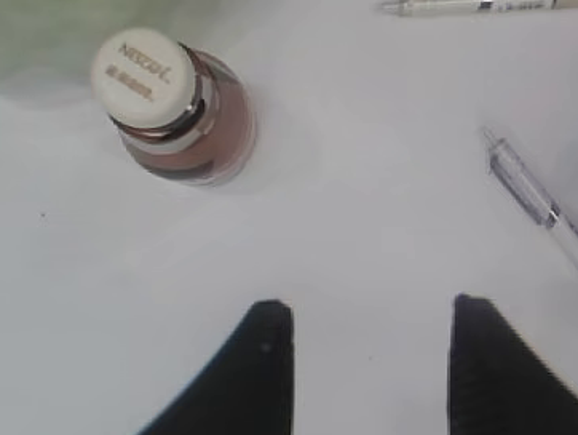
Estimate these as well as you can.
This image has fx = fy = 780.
Say the depth of the spot at pixel x=358, y=269.
A: 23.6 centimetres
B: 41.8 centimetres
C: 74.0 centimetres
D: 131.1 centimetres
B
Less than 90 centimetres between the lens and the spot at pixel x=451, y=315?
A: Yes
B: No
A
Find out if the spot at pixel x=540, y=277 is farther than 20 centimetres from the camera
A: No
B: Yes
B
Depth to the spot at pixel x=518, y=16, please.
A: 26.9 centimetres
B: 17.3 centimetres
C: 41.8 centimetres
D: 64.8 centimetres
C
In this photo, does the spot at pixel x=7, y=397 lie less than 71 centimetres from the point the shot was taken from?
A: Yes
B: No
A
Find the distance between the spot at pixel x=379, y=314 and the camera.
A: 59.3 centimetres
B: 41.7 centimetres
B
How far does the spot at pixel x=382, y=344 sit from the spot at pixel x=379, y=314?
1.6 centimetres.
From the spot at pixel x=518, y=16, how far is the spot at pixel x=7, y=397?
A: 33.3 centimetres
B: 67.3 centimetres
A
